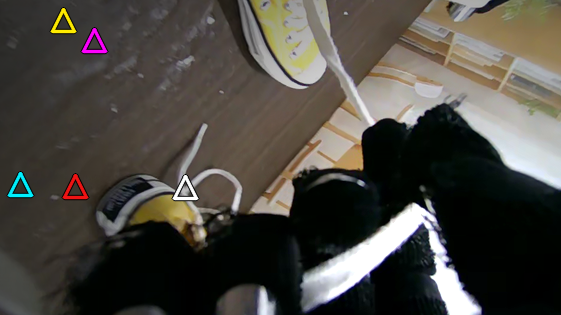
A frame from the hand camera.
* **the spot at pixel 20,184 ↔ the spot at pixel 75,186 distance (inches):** 1.6
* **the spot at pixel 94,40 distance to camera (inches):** 7.8
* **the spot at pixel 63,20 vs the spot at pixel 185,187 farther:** spot at pixel 185,187
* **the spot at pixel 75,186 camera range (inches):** 9.7
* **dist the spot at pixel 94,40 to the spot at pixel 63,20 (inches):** 0.8
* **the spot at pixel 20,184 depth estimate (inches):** 8.2
